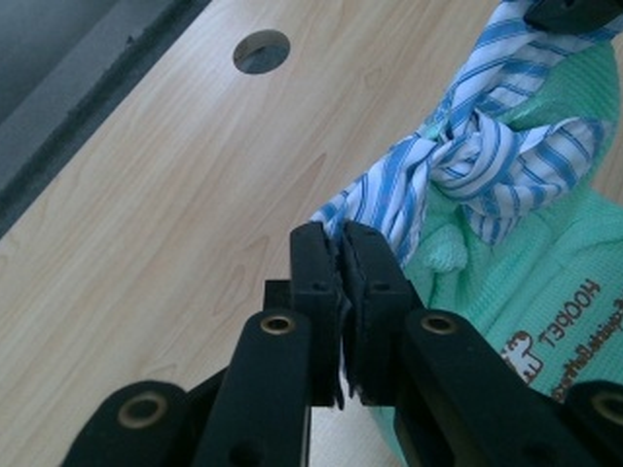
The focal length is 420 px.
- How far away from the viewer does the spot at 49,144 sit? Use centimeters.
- 108 cm.
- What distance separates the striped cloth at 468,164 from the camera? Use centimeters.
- 10 cm.
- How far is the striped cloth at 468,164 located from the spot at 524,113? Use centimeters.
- 3 cm.
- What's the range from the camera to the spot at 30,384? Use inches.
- 10 in.
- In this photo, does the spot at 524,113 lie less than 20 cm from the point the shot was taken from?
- Yes.
